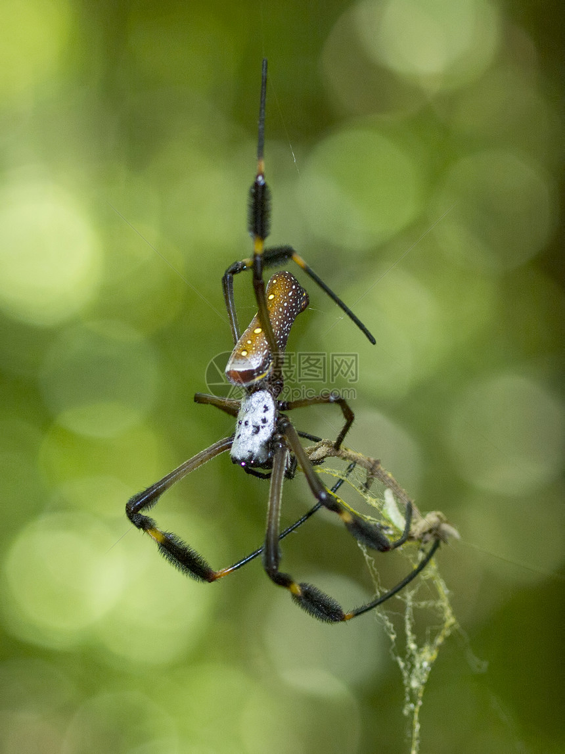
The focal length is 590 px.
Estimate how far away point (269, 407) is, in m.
0.090
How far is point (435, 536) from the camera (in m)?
0.081
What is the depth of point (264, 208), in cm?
8.0
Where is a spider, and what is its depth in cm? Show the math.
Location: (269, 421)
Opposite edges: (265, 60), (310, 614)
Apparent size = sqrt((310 - 265)^2 + (614 - 60)^2) = 556 px
Real size ≈ 8.4 cm
Depth = focal length * real size / apparent size = 590 * 8.4 / 556 = 8.9 cm
